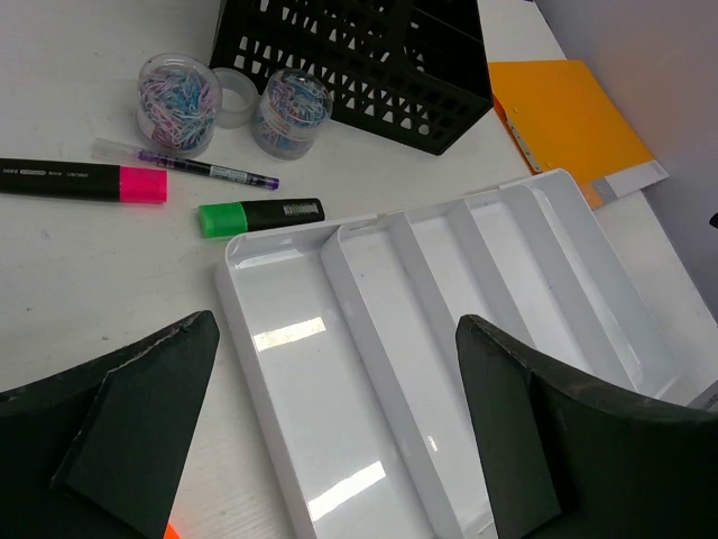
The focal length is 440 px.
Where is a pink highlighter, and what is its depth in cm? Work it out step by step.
Position in the image: (79, 180)
Edges: (82, 199), (85, 163)
Span in the image = √((85 − 82)² + (199 − 163)²) = 36 px
Real span ≈ 2.6 cm
Distance = focal length × real span ÷ span in the image = 440 × 2.6 ÷ 36 = 31.8 cm
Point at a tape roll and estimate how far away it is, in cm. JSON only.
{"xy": [232, 96], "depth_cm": 39.8}
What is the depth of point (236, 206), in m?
0.35
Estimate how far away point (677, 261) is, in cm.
65.8
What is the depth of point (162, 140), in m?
0.34
